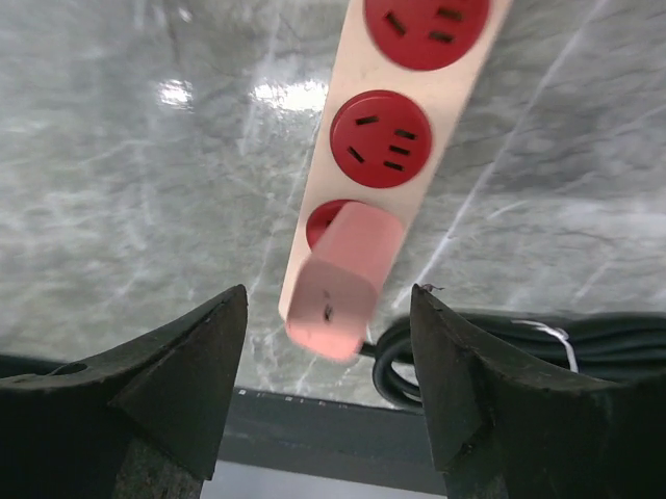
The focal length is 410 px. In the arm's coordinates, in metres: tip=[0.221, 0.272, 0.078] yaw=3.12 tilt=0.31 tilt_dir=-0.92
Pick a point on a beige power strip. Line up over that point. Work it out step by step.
Beige power strip: pixel (361, 70)
Going straight down, the gripper lands at: (326, 298)
Gap right in the image: about 0.005 m
Gap up in the image: about 0.070 m
Image right, in the arm's axes = (cos(yaw), sin(yaw)) = (cos(3.12), sin(3.12)) = (-1.000, 0.022)
Image up, in the arm's axes = (-sin(yaw), cos(yaw)) = (-0.022, -1.000)
Move = gap right * image right + gap up * image up = 0.005 * (-1.000, 0.022) + 0.070 * (-0.022, -1.000) = (-0.007, -0.070) m
New position = tip + move = (0.221, 0.272) + (-0.007, -0.070) = (0.214, 0.202) m
Length of the move = sqrt((-0.007)^2 + (-0.070)^2) = 0.070 m
Lined up to begin with (within 0.02 m)? 0.070 >= 0.02, so no
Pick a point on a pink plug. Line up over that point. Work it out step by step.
Pink plug: pixel (340, 280)
Going straight down, the gripper lands at: (326, 298)
Gap right in the image: about 0.008 m
Gap up in the image: about 0.017 m
Image right, in the arm's axes = (cos(yaw), sin(yaw)) = (cos(3.12), sin(3.12)) = (-1.000, 0.022)
Image up, in the arm's axes = (-sin(yaw), cos(yaw)) = (-0.022, -1.000)
Move = gap right * image right + gap up * image up = 0.008 * (-1.000, 0.022) + 0.017 * (-0.022, -1.000) = (-0.008, -0.017) m
New position = tip + move = (0.221, 0.272) + (-0.008, -0.017) = (0.213, 0.255) m
Length of the move = sqrt((-0.008)^2 + (-0.017)^2) = 0.019 m
Lined up to begin with (within 0.02 m)? 0.019 < 0.02, so yes
